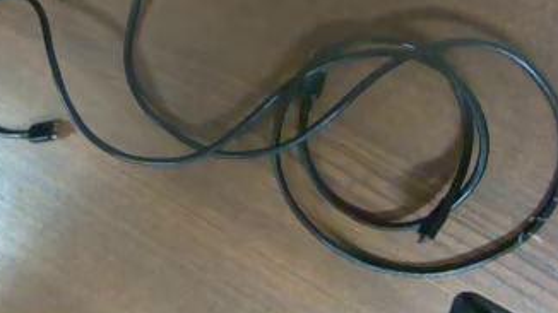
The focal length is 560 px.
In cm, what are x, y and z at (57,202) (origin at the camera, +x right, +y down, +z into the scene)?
(-17.8, 3.8, 42.7)

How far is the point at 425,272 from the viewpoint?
15.70 inches

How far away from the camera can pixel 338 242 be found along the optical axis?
40.5 cm

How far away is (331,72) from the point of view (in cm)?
39.7

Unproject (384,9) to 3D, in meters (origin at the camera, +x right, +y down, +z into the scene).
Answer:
(0.069, -0.100, 0.390)

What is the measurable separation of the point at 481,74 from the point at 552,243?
0.116m

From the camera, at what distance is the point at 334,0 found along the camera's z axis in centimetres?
39.3

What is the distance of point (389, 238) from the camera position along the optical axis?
40.1 cm

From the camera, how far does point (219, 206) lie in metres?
0.413

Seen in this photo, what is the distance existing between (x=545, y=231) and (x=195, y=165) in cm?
23.3

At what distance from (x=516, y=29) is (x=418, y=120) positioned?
82 mm

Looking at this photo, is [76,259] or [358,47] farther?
[76,259]

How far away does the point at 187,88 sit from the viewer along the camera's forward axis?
16.07 inches

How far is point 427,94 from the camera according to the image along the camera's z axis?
39.1 centimetres

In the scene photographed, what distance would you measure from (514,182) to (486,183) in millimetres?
16

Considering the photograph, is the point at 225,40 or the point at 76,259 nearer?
the point at 225,40

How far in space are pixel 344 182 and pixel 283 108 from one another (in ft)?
0.218

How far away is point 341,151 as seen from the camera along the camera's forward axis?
0.400 m

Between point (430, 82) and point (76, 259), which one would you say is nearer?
point (430, 82)

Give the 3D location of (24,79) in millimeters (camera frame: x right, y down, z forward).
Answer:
(-206, -62, 421)

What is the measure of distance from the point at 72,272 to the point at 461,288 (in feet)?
0.933
